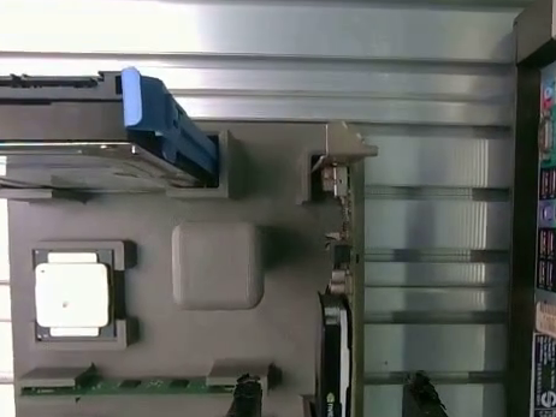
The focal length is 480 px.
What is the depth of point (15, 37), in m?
0.291
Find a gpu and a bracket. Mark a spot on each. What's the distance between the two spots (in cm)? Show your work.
Gpu: at (336, 367), depth ≈ 22.2 cm
Bracket: at (345, 150), depth ≈ 17.3 cm
Offset in the image plane ≈ 9.1 cm
Depth offset = 22.2 - 17.3 = 4.9 cm
Straight-line distance = sqrt(offset in the image plane^2 + depth offset^2) = sqrt(9.1^2 + 4.9^2) = 10.3 cm
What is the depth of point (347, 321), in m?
0.221
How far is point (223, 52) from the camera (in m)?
0.293
